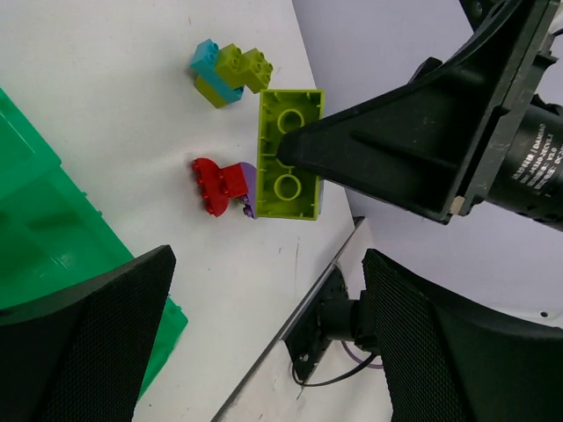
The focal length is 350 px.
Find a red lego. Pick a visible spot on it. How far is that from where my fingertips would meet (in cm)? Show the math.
Where the fingertips would meet: at (266, 254), depth ≈ 14.9 cm
Red lego: at (222, 184), depth ≈ 35.3 cm
Forward = object depth - fingertip depth = 35.3 - 14.9 = 20.4 cm
Right of the fingertips ≈ -5.4 cm
Down from the fingertips ≈ -4.7 cm
Total distance = sqrt(forward^2 + right^2 + down^2) = sqrt(20.4^2 + (-5.4)^2 + (-4.7)^2) = 21.6 cm
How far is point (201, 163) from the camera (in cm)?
35.0
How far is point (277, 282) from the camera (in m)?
0.476
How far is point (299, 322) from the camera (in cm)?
49.1
